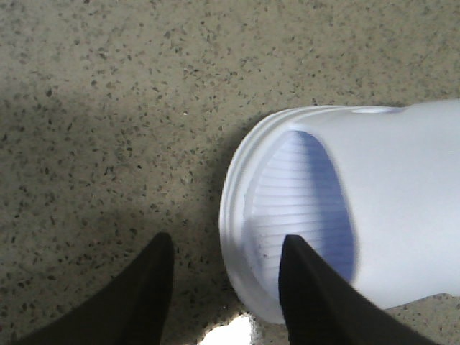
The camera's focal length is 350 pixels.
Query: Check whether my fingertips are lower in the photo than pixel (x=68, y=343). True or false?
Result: False
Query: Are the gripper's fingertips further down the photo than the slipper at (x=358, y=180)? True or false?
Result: True
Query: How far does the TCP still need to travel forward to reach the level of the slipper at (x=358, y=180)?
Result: Approx. 3.5 centimetres
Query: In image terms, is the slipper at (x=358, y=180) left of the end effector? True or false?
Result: False
